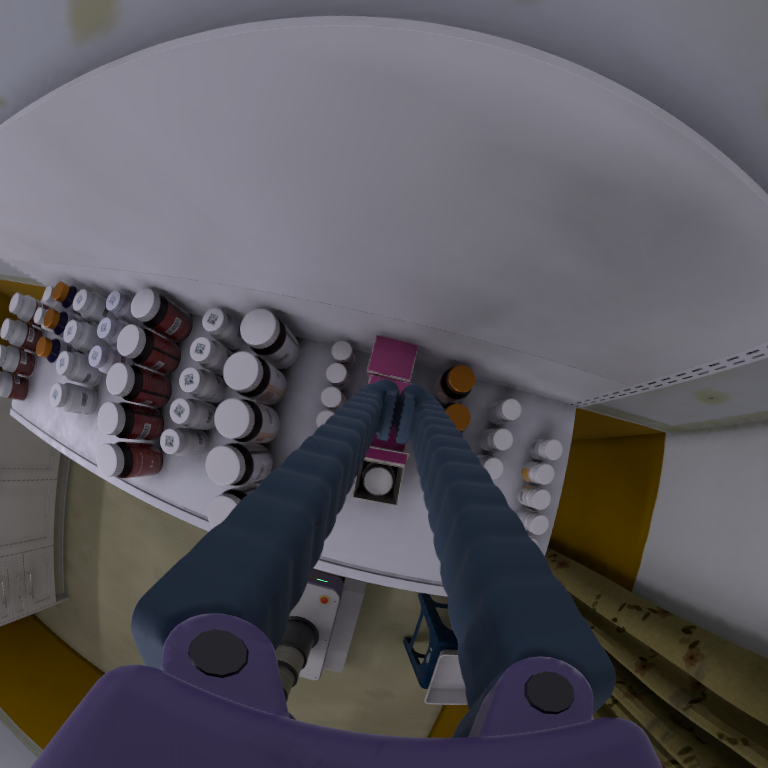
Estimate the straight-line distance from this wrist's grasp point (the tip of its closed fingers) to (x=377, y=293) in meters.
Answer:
0.106

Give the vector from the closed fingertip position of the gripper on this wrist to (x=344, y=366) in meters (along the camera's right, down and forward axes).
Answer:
(-0.068, -0.048, 0.187)

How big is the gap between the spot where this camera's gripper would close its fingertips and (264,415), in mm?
206

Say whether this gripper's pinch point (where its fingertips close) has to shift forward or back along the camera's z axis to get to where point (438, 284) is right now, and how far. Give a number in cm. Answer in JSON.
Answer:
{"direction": "back", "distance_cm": 4.4}

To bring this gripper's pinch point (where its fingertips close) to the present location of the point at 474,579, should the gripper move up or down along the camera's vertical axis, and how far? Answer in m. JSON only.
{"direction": "down", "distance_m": 0.030}

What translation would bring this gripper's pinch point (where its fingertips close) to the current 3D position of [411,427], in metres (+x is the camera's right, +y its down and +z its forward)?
(0.010, 0.011, -0.034)

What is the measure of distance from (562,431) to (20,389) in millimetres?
1113

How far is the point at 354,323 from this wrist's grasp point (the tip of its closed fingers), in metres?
0.143

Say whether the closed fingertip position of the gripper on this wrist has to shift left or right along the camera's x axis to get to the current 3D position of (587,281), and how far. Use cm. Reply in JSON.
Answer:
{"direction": "right", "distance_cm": 12.2}

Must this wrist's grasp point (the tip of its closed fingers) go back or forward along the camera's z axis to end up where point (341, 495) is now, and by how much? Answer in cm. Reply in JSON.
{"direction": "back", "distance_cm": 16.1}

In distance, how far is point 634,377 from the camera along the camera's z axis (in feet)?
1.038

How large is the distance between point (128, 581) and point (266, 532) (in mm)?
2401

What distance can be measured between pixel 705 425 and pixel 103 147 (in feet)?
3.378

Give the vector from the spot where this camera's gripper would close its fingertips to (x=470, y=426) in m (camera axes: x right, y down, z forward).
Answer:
(0.117, 0.040, 0.194)

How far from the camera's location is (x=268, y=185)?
0.578ft

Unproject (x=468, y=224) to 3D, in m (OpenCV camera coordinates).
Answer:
(0.048, -0.091, 0.177)

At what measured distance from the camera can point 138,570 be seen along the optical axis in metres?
1.479

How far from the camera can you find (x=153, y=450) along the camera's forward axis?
458 millimetres

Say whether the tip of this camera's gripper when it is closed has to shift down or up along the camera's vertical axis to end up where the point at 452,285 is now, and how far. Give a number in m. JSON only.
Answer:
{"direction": "up", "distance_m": 0.099}

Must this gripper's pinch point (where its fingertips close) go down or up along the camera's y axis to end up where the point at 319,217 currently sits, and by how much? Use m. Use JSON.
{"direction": "up", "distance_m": 0.132}
